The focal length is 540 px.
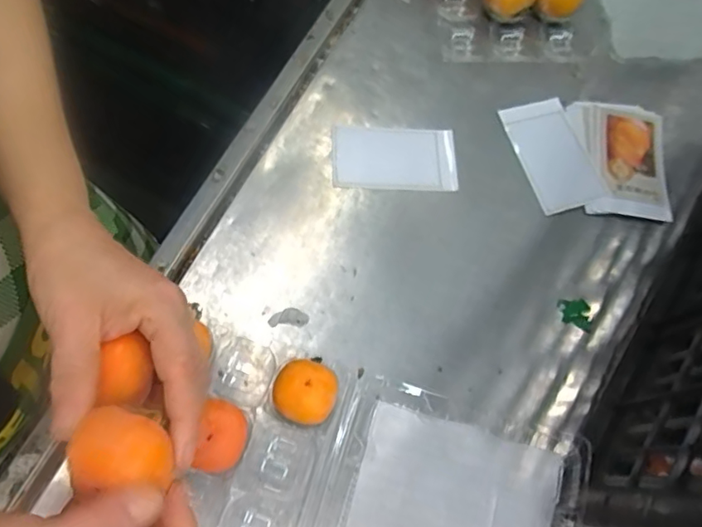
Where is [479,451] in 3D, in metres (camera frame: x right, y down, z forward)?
(0.098, 0.144, 0.426)

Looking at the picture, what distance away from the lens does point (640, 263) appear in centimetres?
53.9

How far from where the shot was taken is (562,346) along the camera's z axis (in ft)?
1.668

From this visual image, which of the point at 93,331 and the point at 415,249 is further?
the point at 415,249

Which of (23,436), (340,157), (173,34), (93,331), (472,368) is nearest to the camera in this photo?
(93,331)

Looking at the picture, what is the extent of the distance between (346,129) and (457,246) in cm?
16.0

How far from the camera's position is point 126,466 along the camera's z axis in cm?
22.4

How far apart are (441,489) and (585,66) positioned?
473mm

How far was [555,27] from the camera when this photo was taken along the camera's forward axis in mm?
631

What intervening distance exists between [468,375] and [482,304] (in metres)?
0.066

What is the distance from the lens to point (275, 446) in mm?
430

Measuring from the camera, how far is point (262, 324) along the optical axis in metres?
0.469

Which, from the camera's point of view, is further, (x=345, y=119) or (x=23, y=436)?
(x=345, y=119)

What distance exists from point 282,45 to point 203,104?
25.4 cm

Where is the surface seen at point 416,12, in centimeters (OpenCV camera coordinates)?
(7.3, -28.4, 62.0)

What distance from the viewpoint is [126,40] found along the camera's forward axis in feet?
2.764

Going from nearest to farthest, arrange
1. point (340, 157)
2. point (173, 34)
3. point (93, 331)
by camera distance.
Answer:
point (93, 331), point (340, 157), point (173, 34)

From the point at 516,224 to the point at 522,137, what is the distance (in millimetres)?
100

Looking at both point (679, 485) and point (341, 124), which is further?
point (341, 124)

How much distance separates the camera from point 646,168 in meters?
0.580

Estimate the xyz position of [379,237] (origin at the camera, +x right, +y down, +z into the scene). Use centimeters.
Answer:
(2.6, -2.4, 51.5)

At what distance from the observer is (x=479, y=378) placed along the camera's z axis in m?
0.483

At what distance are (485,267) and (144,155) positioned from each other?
76.3cm
